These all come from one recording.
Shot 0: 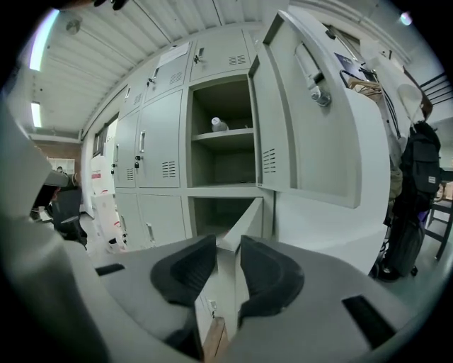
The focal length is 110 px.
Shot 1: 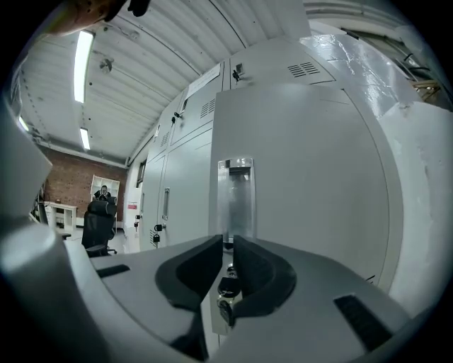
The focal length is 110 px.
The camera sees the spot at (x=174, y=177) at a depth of 32.5 centimetres.
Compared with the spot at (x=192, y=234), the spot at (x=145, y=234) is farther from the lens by 17.6 centimetres.
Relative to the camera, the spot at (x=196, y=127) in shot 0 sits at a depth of 43.5 centimetres.
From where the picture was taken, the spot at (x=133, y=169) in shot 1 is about 301.2 centimetres away.
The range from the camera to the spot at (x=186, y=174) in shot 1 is 28.9 centimetres.
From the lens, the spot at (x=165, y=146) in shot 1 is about 43.1 centimetres away.
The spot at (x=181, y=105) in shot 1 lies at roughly 45.6 centimetres from the camera.
